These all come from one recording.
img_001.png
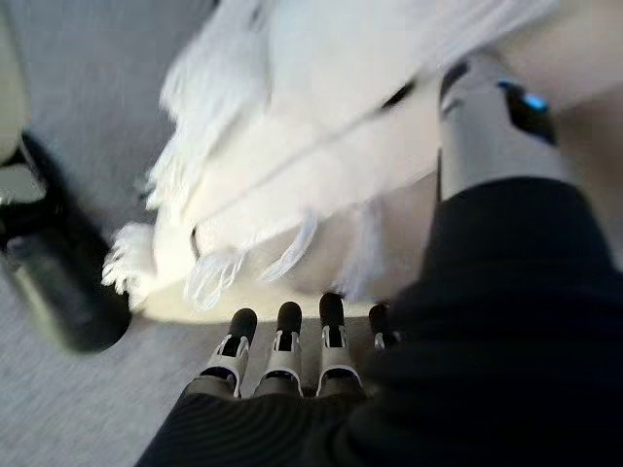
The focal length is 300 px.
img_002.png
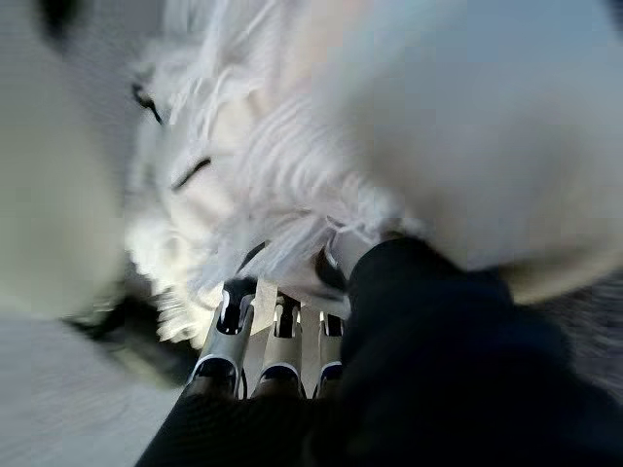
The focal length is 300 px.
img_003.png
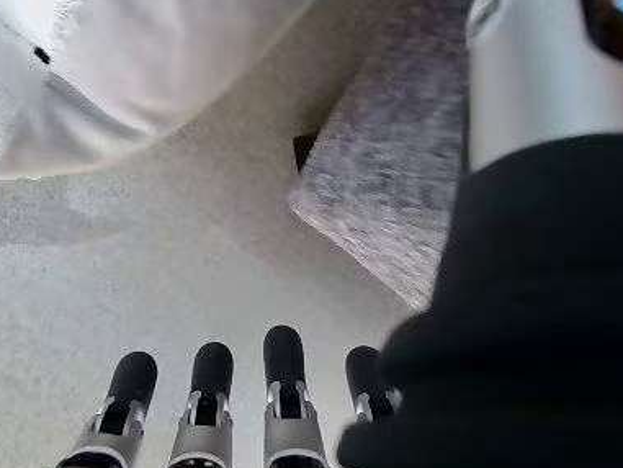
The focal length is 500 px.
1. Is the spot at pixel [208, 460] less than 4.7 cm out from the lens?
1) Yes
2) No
2
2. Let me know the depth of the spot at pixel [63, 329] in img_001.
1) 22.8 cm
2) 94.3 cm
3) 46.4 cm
1
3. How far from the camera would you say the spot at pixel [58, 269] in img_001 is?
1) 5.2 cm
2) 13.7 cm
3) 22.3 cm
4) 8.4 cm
3
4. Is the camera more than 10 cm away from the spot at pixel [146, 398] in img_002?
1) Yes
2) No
1
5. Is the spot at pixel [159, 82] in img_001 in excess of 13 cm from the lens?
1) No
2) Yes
2
